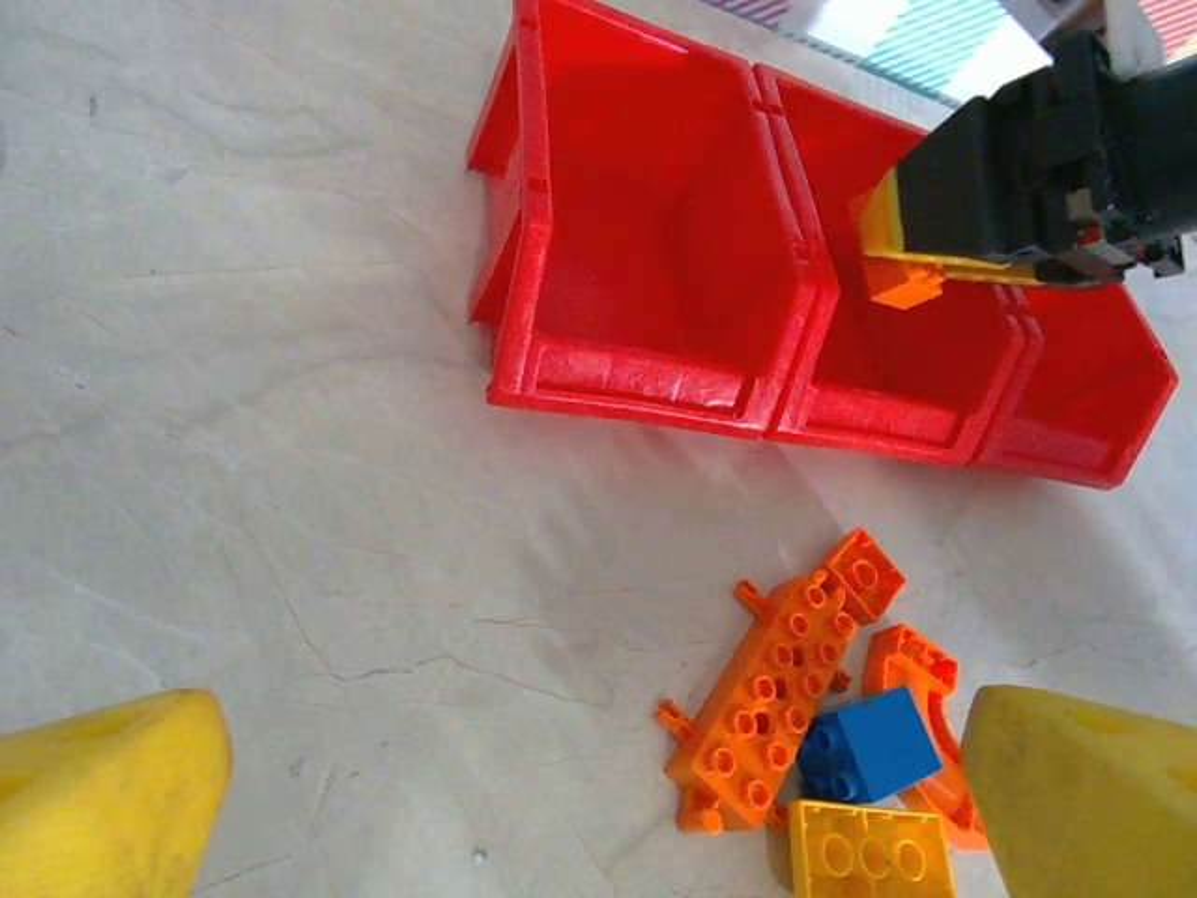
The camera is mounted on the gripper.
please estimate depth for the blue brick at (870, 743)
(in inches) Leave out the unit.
10.2

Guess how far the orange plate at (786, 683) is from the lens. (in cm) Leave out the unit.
27.2

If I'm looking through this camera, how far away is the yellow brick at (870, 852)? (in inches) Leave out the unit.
9.9

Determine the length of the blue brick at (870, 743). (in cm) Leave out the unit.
4.9

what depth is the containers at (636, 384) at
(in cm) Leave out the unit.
28.3

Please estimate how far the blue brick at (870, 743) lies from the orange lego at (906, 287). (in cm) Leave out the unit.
18.5

